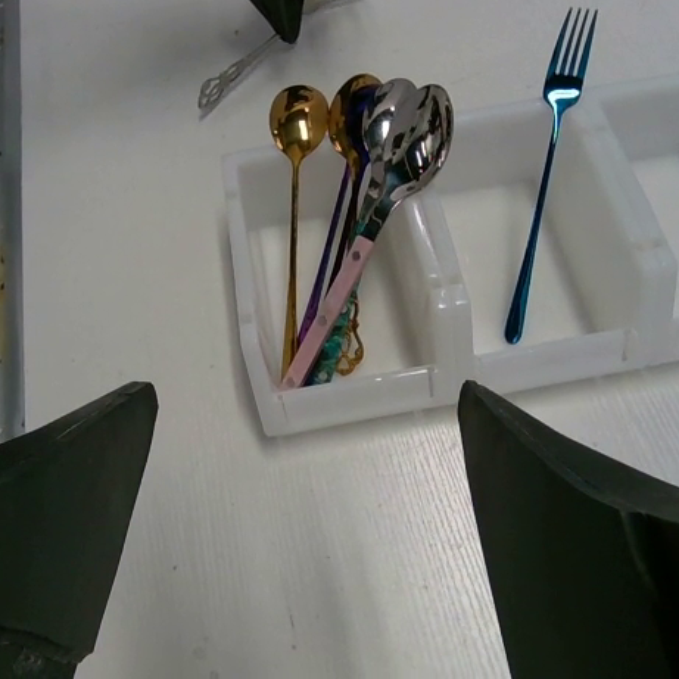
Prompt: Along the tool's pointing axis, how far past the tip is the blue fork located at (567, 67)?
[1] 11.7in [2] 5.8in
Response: 1

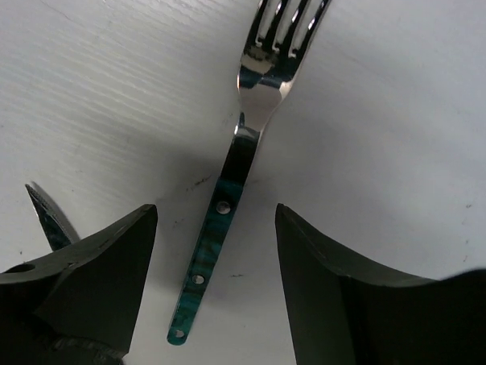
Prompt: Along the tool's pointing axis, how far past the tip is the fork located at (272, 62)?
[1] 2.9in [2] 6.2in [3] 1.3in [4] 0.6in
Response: 3

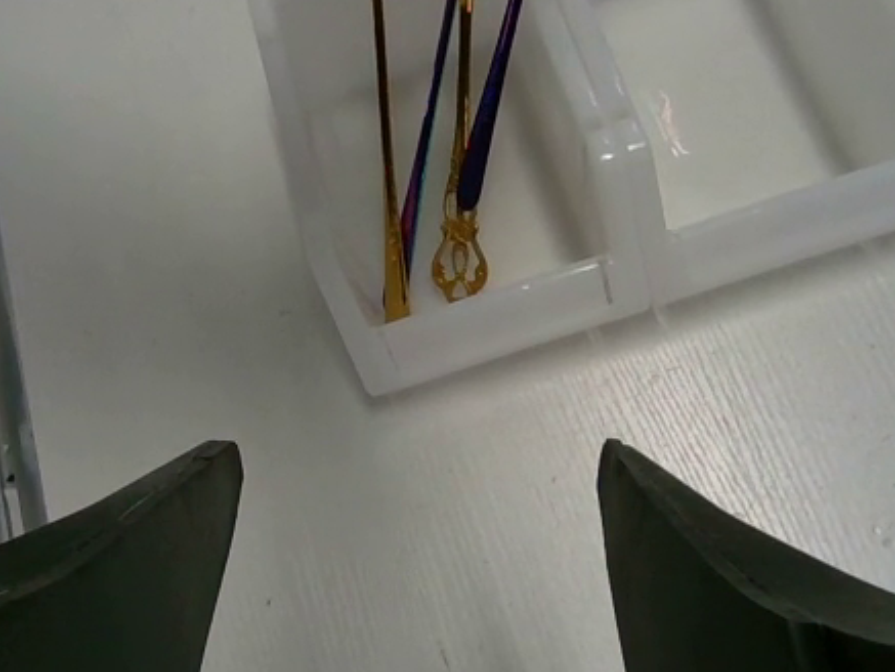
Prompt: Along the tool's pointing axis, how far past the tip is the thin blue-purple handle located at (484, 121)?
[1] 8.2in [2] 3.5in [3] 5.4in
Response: 1

